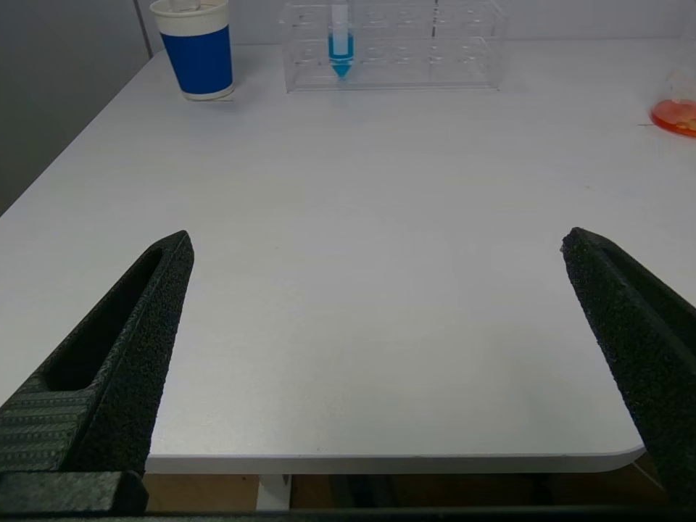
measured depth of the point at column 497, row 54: 524 mm.
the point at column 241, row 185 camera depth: 386 mm.
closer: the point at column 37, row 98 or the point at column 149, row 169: The point at column 149, row 169.
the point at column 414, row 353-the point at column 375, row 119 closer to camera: The point at column 414, row 353.
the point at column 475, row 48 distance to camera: 541 mm.
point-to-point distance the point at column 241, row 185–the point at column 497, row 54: 339 mm.
